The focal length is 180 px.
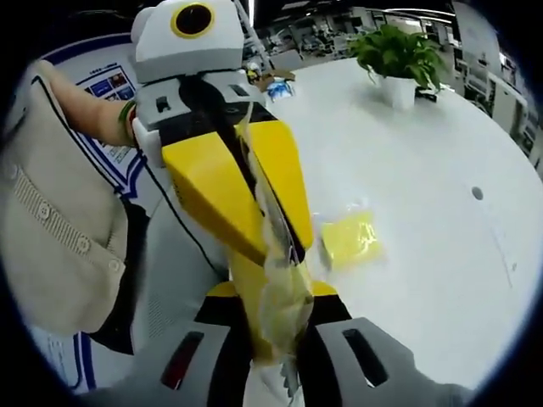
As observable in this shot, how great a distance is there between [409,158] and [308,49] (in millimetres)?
6285

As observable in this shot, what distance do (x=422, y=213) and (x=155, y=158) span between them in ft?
1.308

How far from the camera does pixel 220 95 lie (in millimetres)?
83

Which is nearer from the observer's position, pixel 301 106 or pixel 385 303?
pixel 385 303

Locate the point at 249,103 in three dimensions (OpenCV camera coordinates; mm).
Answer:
(-12, -50, 82)

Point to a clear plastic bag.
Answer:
(280,292)

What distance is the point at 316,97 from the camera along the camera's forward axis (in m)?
0.743

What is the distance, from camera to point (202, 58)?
0.085 m

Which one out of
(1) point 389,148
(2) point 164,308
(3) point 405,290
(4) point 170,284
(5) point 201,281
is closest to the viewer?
(3) point 405,290

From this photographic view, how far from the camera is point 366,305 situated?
0.215 metres

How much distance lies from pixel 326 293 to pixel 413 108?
2.469ft

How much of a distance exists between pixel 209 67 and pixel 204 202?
11.0 centimetres

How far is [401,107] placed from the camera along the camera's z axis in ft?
1.530

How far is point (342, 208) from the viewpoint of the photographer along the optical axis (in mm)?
344

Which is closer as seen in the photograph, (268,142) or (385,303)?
(268,142)

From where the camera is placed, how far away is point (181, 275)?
0.961ft

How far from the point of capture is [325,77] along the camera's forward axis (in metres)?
0.947

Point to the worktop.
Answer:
(441, 144)

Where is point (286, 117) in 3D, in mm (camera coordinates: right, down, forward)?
(58, -352, 699)
